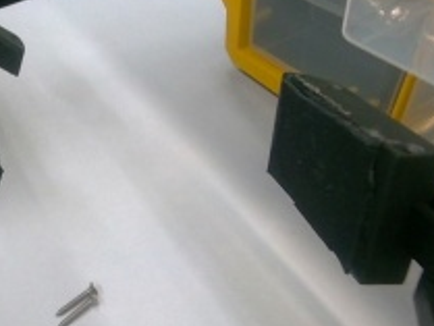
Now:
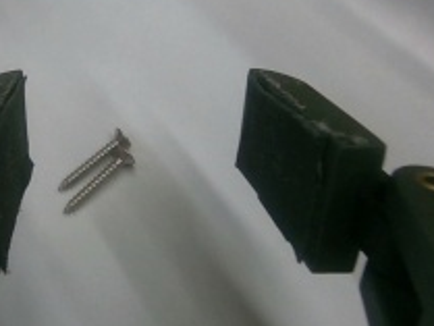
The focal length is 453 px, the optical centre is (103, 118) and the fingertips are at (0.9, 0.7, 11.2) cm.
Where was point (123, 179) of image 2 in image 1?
[92, 311]
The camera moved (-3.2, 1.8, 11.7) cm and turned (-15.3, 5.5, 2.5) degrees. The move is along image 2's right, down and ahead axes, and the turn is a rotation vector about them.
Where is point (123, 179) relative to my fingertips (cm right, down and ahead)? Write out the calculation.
In image 1: (92, 311)
Lens distortion: small
Corrected for the turn = (92, 311) rotated by (15.3, -5.5, -2.5) degrees = (56, 182)
Parallax in x = 56 - 123 = -67 px
Pixels from centre = 56 - 103 = -47 px
Depth = (focal length · move right - pixels from centre · move ahead) / parallax = (453 · (-3.2) - (-47) · 11.7) / (-67) = (-1449.6 - (-549.9)) / (-67) = -899.7 / (-67) = 13.4 cm
Right of the camera = (x - centre x) · depth / focal length = (123 - 103) · 13.4 / 453 = 0.6 cm
Down from the camera = (y - centre y) · depth / focal length = (179 - 118) · 13.4 / 453 = 1.8 cm
Offset = (right, down, depth) - fingertips = (0.6, 1.8, 13.4) - (0.9, 0.7, 11.2) = (-0.3, 1.1, 2.2) cm
Between the fingers? no
